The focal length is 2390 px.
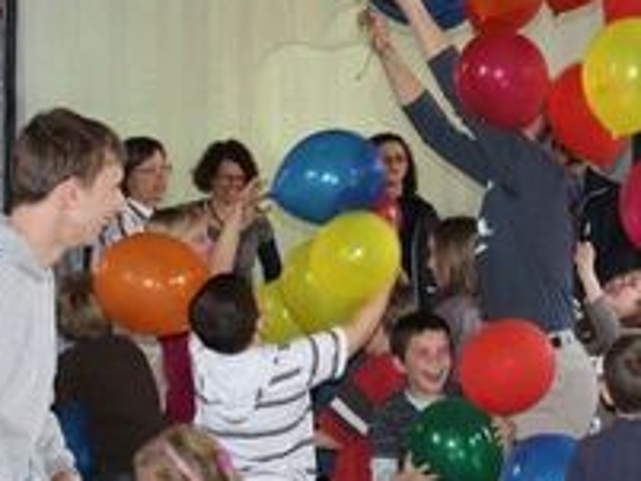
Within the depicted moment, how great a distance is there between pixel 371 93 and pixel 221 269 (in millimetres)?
3733

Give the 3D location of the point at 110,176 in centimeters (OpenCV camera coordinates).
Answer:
(-35, -11, 400)

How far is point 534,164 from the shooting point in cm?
581

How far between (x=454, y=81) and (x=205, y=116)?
4184 millimetres

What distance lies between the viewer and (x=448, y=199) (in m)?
10.3

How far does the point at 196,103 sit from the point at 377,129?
2.55 feet

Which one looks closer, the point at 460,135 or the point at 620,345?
the point at 620,345

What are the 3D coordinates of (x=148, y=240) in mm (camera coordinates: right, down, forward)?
(-429, 0, 6078)

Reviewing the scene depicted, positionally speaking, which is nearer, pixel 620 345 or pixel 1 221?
pixel 1 221

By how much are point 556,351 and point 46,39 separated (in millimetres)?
4682

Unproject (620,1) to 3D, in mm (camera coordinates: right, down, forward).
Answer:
(832, -666, 6608)

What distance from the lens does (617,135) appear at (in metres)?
6.11

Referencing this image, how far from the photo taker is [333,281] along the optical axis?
19.4 ft

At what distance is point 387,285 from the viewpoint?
5.96 metres

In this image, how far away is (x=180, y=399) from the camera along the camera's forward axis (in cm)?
686

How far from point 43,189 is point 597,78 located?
2.38 metres

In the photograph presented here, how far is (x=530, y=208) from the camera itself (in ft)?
18.9

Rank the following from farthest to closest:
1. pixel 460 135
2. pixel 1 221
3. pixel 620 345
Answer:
pixel 460 135, pixel 620 345, pixel 1 221

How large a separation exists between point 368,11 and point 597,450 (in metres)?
2.05

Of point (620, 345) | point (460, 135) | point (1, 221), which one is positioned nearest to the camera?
point (1, 221)

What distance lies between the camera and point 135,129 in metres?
9.95

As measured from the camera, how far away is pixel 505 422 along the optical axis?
5848 millimetres
